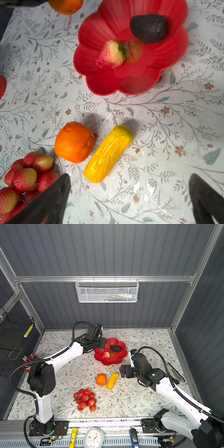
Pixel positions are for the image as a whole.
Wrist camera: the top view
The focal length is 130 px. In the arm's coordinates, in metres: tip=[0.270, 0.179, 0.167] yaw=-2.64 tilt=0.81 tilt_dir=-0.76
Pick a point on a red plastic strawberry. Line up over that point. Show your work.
Red plastic strawberry: at (111, 54)
Where the gripper would land: (154, 162)
Offset right in the picture: about -0.071 m
Offset up in the picture: about 0.201 m
Picture right, in the arm's axes = (cos(yaw), sin(yaw)) = (cos(-2.64), sin(-2.64)) = (-0.877, -0.481)
Picture up, in the arm's axes = (-sin(yaw), cos(yaw)) = (0.481, -0.877)
Move = offset right * picture right + offset up * picture up = -0.071 * (-0.877, -0.481) + 0.201 * (0.481, -0.877) = (0.159, -0.142) m
New position = tip + move = (0.270, 0.179) + (0.159, -0.142) = (0.429, 0.037) m
Distance to move = sqrt(0.159^2 + (-0.142)^2) = 0.213 m
Lined up before moving (within 0.02 m)? 0.213 >= 0.02, so no
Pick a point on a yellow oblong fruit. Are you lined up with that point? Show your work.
Yellow oblong fruit: at (109, 154)
Where the gripper would land: (154, 162)
Offset right in the picture: about -0.076 m
Offset up in the picture: about 0.014 m
Picture right, in the arm's axes = (cos(yaw), sin(yaw)) = (cos(-2.64), sin(-2.64)) = (-0.877, -0.481)
Picture up, in the arm's axes = (-sin(yaw), cos(yaw)) = (0.481, -0.877)
Move = offset right * picture right + offset up * picture up = -0.076 * (-0.877, -0.481) + 0.014 * (0.481, -0.877) = (0.073, 0.024) m
New position = tip + move = (0.270, 0.179) + (0.073, 0.024) = (0.343, 0.203) m
Distance to move = sqrt(0.073^2 + 0.024^2) = 0.077 m
Lined up (within 0.02 m)? 0.077 >= 0.02, so no
